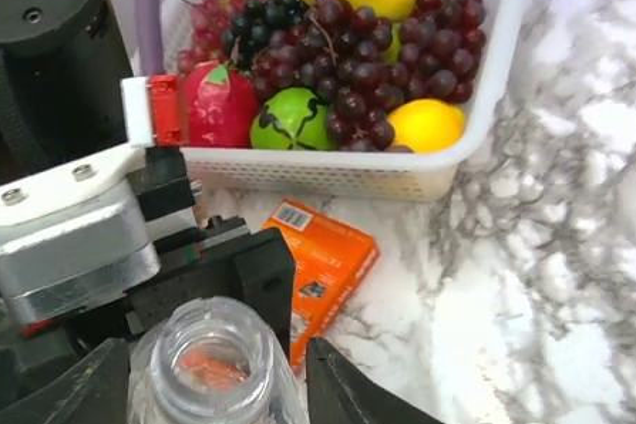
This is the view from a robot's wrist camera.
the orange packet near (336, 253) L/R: right
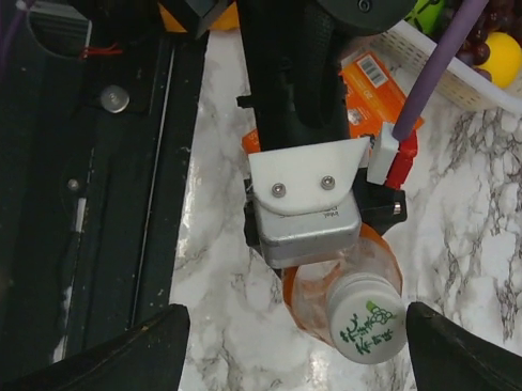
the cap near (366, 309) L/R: right
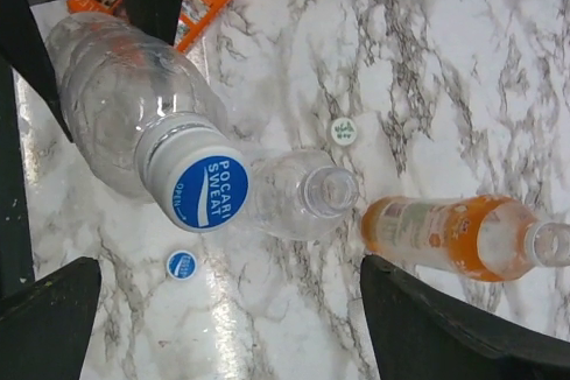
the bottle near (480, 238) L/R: right
